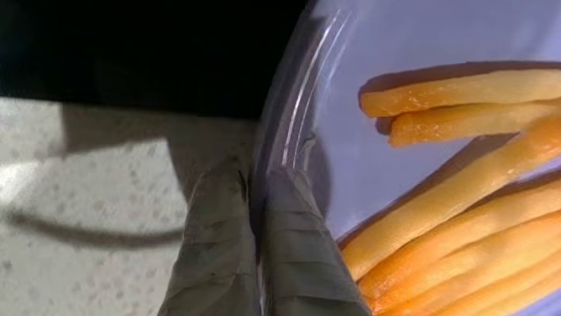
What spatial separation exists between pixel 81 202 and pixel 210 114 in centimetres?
4.5

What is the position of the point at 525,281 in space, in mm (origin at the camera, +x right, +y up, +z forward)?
(79, -41, 191)

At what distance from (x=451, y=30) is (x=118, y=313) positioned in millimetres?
128

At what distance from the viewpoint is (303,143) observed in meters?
0.141

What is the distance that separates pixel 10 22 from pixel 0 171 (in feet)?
0.132

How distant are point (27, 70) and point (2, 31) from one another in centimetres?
1.0

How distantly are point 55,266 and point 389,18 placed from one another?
116mm

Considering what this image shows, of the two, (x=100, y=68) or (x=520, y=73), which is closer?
(x=100, y=68)

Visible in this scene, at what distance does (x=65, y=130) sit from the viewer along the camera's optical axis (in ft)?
0.461

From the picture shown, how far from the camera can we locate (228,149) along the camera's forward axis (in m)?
0.159

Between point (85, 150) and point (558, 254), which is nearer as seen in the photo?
point (85, 150)

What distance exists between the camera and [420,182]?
16.7cm

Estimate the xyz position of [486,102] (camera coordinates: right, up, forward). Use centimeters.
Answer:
(5.6, 1.5, 16.5)

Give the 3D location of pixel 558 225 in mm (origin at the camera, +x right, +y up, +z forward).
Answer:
(86, -22, 187)

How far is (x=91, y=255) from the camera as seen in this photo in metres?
0.158

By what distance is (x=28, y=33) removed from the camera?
12.5cm

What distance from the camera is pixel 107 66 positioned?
0.134 m

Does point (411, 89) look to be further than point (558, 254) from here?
No

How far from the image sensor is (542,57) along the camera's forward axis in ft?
0.550

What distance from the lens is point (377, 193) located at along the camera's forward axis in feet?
0.538

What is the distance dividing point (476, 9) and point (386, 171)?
0.047 m
